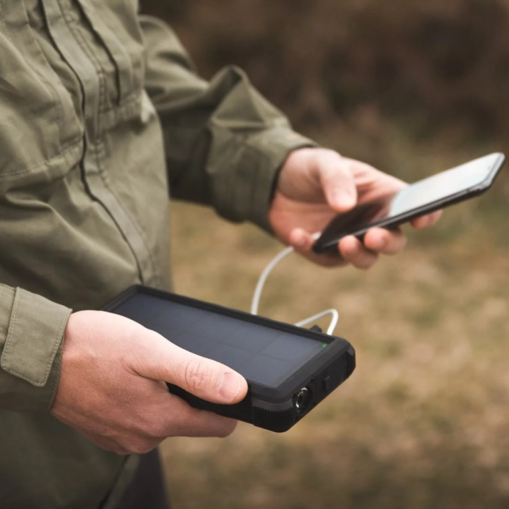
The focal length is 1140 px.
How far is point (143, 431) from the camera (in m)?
0.670
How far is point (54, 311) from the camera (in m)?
0.658
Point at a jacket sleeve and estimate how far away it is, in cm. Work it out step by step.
Location: (215, 131)
Edge pixels: (142, 16), (269, 228)
Span in the image = √((269 − 142)² + (228 − 16)²) = 247 px
Actual span ≈ 19.2 cm
Depth = focal length × actual span / span in the image = 1140 × 19.2 / 247 = 88.6 cm
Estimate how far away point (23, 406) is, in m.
0.661
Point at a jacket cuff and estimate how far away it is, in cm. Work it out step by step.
Location: (256, 174)
Edge pixels: (229, 220), (284, 125)
Span in the image = √((284 − 229)² + (220 − 125)²) = 110 px
Actual span ≈ 8.4 cm
Depth = focal length × actual span / span in the image = 1140 × 8.4 / 110 = 87.1 cm
